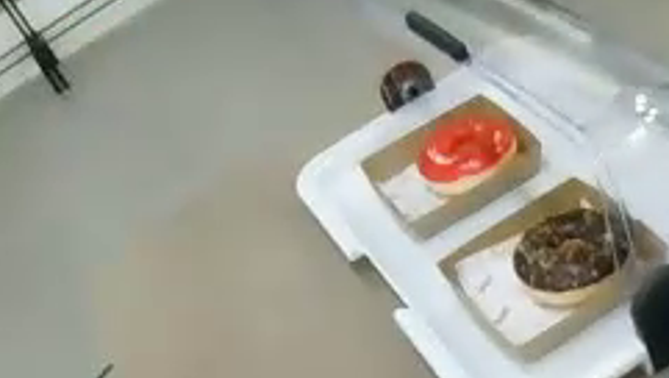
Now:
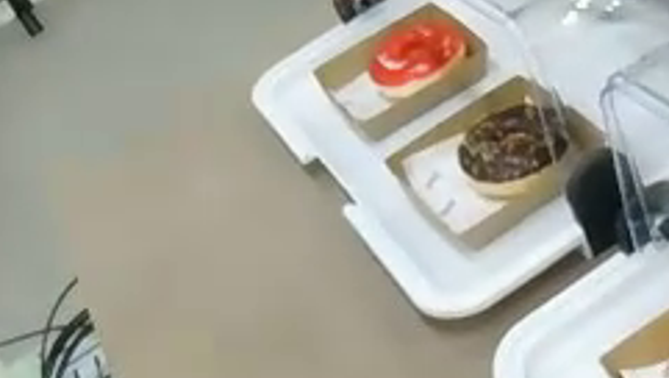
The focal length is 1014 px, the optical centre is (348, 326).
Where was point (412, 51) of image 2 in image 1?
[462, 146]
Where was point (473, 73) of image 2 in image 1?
[525, 171]
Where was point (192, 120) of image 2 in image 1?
[233, 207]
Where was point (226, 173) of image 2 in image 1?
[268, 266]
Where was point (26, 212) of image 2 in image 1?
[49, 273]
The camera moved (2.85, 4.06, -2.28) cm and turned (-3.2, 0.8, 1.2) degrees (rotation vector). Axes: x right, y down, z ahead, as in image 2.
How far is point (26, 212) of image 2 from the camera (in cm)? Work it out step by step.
Same point in image 1: (49, 273)
Lens distortion: too large to triangulate
Depth by eye ≈ 291.9 cm
